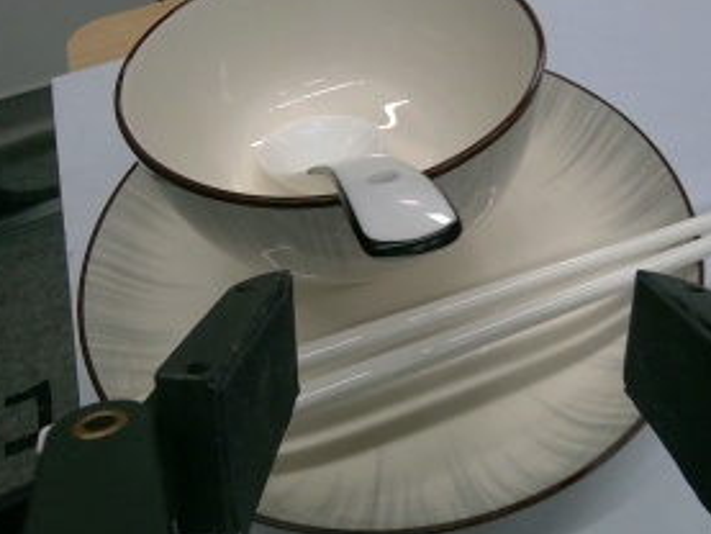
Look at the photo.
The camera's distance to the bowl located at x=245, y=86 comes out to 18.4 cm.
Looking through the camera, the spot at pixel x=630, y=50 is about 25.4 cm away.
Of the white spoon located at x=381, y=198 and the spot at pixel x=342, y=445, the more distant from the viewpoint is the spot at pixel x=342, y=445.
The spot at pixel x=37, y=401 is at a depth of 89.3 cm.
The spot at pixel x=85, y=275 is at a depth of 17.4 cm.
